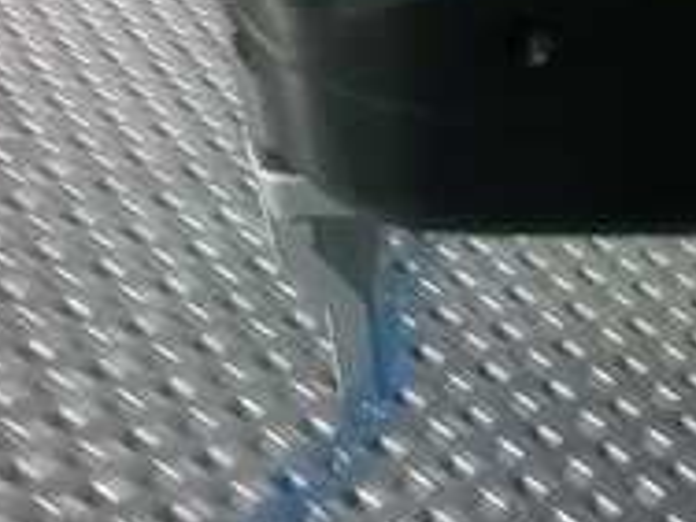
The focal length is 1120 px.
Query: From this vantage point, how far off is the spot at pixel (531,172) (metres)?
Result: 0.087 metres
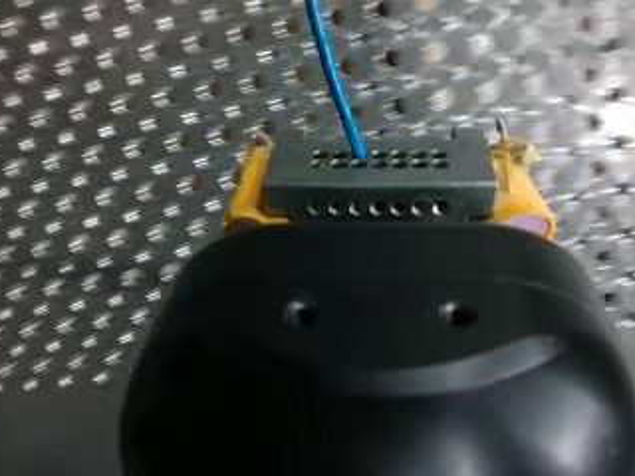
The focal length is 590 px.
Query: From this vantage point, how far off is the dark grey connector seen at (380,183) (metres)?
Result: 0.118 metres
